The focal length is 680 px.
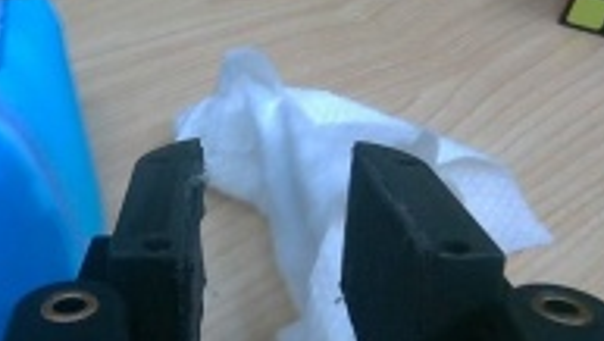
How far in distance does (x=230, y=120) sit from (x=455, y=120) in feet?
0.31

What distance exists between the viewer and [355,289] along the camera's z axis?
0.322ft

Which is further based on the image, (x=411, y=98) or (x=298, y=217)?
(x=411, y=98)

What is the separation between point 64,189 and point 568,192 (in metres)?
0.17

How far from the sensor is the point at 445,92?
0.900ft

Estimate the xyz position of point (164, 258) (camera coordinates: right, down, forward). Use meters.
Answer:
(-0.015, 0.010, 0.073)

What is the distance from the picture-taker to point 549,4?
0.33m

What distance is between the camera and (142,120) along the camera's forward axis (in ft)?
0.79

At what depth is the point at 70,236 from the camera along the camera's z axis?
142mm

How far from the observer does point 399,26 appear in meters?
0.30

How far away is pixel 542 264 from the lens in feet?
0.73

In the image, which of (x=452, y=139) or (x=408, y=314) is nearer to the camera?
(x=408, y=314)

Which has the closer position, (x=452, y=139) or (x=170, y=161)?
(x=170, y=161)

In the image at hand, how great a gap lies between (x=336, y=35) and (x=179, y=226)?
224 millimetres

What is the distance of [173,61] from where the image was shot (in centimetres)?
26.7

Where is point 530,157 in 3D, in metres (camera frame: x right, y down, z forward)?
(0.080, -0.004, 0.255)

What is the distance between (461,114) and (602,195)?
5.5cm

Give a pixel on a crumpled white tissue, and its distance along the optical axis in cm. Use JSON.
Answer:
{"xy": [330, 186], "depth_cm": 18.5}
